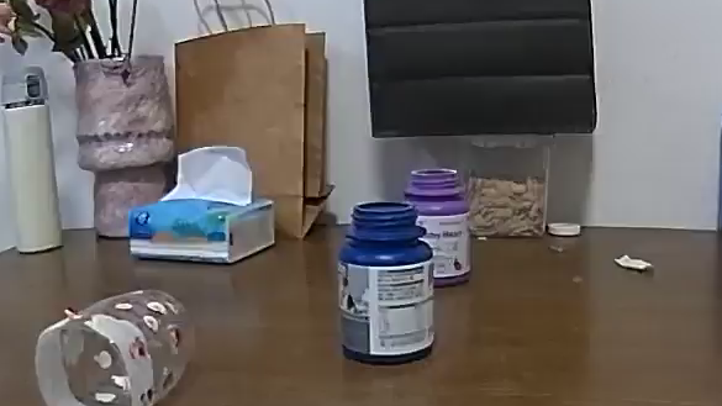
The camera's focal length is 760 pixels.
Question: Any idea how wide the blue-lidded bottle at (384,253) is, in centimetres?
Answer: 6.0 centimetres

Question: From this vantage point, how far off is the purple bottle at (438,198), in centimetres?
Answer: 65.7 centimetres

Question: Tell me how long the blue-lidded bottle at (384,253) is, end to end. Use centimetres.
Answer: 10.3 centimetres

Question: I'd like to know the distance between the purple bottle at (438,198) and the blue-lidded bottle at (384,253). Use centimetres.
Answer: 19.9 centimetres

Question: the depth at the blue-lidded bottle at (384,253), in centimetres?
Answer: 48.0 centimetres

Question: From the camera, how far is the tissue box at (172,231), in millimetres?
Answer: 812 millimetres

